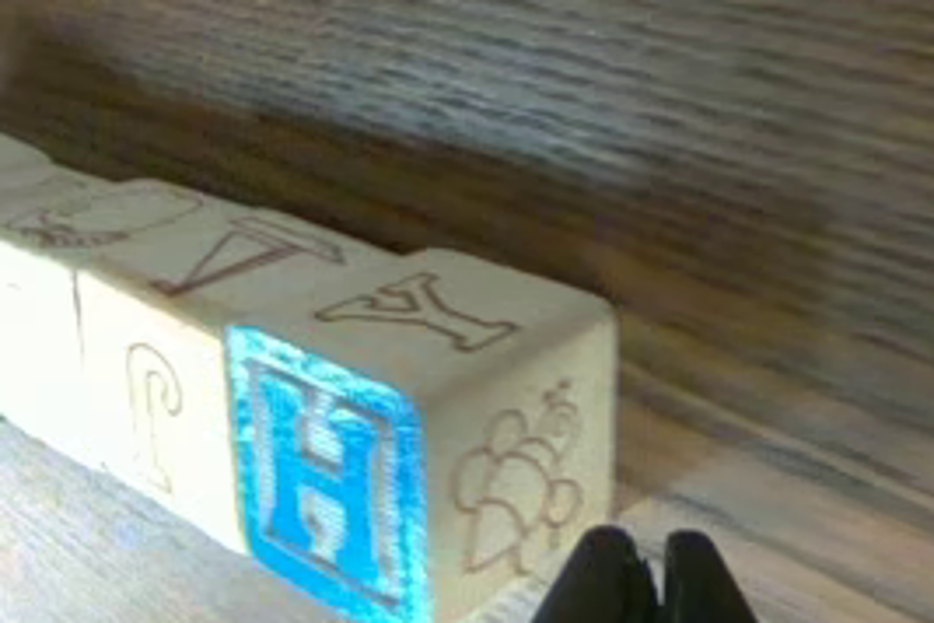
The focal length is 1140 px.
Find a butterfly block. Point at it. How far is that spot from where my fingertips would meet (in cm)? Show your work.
Where the fingertips would meet: pixel (638, 585), depth ≈ 9.5 cm
Butterfly block: pixel (421, 383), depth ≈ 11.1 cm
Forward = object depth − fingertip depth = 11.1 − 9.5 = 1.6 cm
Right of the fingertips ≈ -2.1 cm
Down from the fingertips ≈ -1.4 cm
Distance = √(forward² + right² + down²) = √(1.6² + (-2.1)² + (-1.4)²) = 3.0 cm
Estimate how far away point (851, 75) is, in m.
0.11
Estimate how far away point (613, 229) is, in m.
0.13
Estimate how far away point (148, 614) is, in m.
0.22
